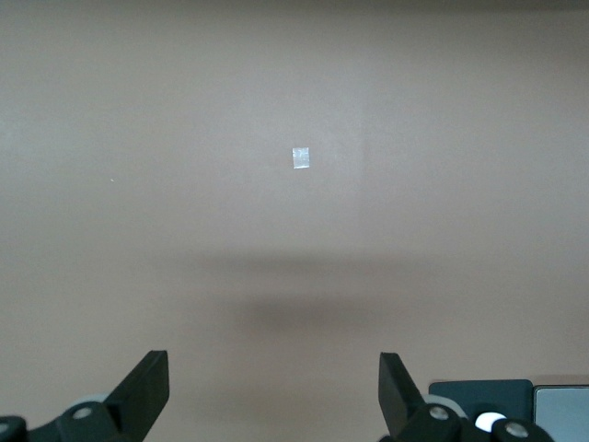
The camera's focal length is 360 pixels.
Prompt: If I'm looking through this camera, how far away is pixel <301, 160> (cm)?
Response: About 54 cm.

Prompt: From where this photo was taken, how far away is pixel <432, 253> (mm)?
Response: Close to 542 mm.

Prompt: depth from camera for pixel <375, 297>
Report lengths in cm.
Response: 55 cm or so.

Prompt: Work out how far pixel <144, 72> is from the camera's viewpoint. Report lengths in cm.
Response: Pixel <144, 72> sits about 53 cm away.

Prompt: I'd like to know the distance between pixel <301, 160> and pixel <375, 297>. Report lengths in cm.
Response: Straight line: 24 cm.

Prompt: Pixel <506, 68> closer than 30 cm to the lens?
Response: no

